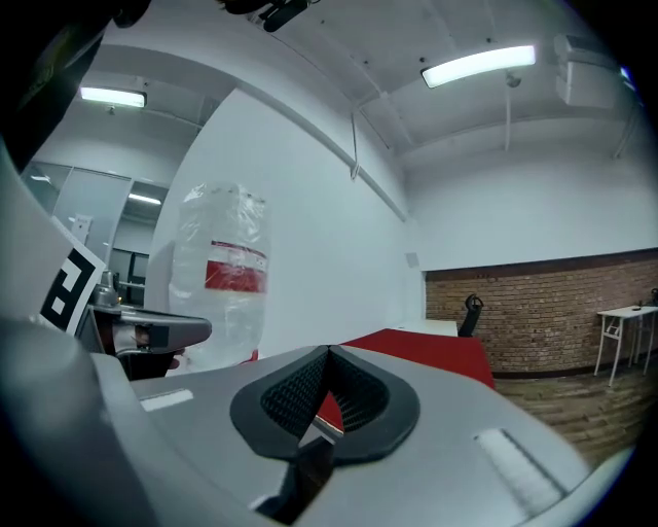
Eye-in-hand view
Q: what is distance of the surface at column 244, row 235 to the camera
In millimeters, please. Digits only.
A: 306
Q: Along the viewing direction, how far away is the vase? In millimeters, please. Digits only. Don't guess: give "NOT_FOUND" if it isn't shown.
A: NOT_FOUND
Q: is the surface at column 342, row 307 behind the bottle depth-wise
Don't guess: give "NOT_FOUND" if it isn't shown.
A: Yes.
